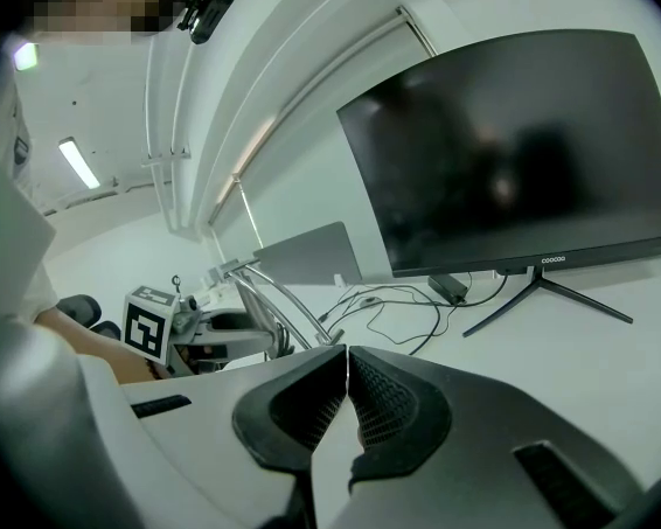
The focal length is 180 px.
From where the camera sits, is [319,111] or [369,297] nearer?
[369,297]

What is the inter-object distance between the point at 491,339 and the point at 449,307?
4.97 inches

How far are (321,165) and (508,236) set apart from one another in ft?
2.882

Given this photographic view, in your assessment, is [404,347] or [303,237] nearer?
[404,347]

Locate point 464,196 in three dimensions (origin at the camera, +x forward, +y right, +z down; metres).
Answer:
(0.215, 0.203, -0.103)

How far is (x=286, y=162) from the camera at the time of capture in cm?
101.6

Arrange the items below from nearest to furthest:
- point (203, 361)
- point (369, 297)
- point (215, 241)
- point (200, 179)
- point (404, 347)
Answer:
point (203, 361)
point (404, 347)
point (369, 297)
point (200, 179)
point (215, 241)

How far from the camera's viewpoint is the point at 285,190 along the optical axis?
111.7 cm

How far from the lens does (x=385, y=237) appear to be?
1.119 ft

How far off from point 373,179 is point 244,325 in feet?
1.073

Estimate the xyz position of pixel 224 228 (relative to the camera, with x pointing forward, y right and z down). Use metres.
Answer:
(2.272, -1.482, -0.489)

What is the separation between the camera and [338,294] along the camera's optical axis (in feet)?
2.121

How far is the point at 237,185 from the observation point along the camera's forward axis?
1.575 meters

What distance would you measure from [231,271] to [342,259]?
47.1 centimetres

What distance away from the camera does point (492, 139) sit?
15.2 cm

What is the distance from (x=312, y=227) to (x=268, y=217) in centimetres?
52.6

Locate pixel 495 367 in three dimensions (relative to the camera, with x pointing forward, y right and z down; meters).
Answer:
(0.171, 0.232, 0.153)

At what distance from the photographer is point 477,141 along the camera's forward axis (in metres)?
0.167

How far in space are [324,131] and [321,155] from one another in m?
0.127

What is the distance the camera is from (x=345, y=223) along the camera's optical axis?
889 millimetres

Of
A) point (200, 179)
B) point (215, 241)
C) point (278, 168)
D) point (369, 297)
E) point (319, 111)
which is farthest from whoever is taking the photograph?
point (215, 241)

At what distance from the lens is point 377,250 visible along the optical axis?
0.817 meters
